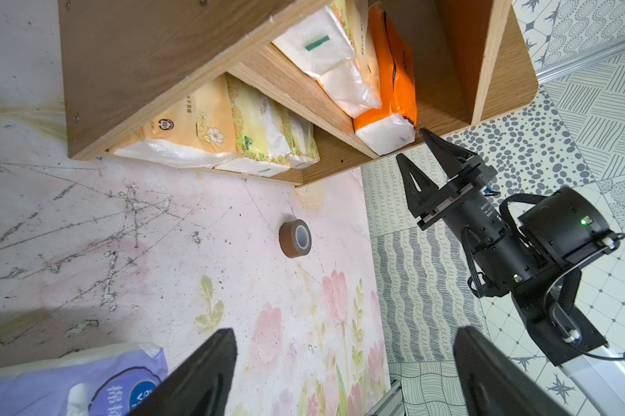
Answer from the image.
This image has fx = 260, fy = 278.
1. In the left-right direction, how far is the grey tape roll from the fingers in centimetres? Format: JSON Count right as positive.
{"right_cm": -7.8}
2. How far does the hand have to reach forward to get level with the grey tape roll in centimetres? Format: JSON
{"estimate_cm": 27.3}
